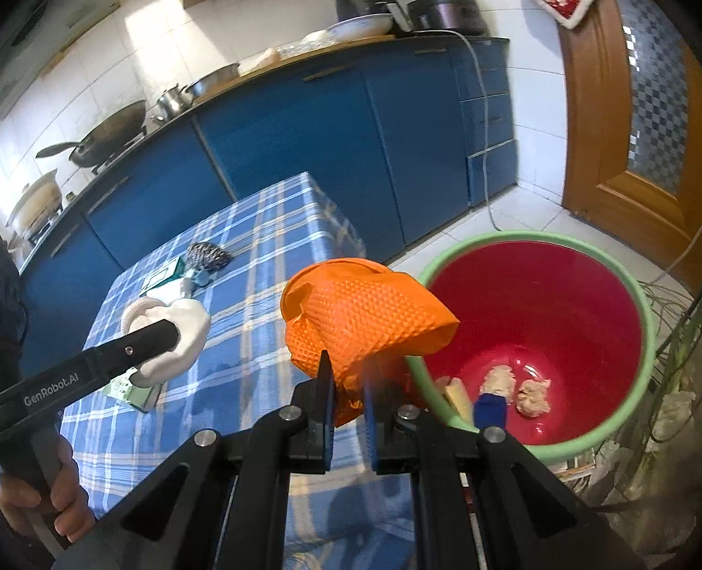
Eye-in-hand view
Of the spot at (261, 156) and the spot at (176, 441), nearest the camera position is the spot at (176, 441).
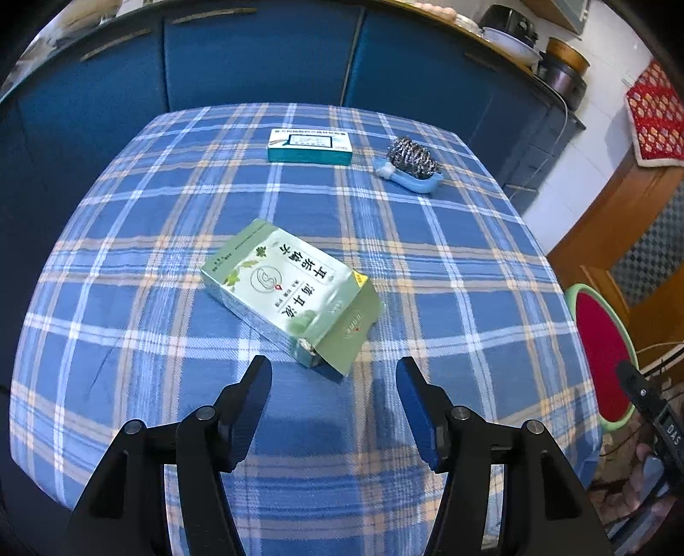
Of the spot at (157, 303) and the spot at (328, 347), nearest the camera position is the spot at (328, 347).
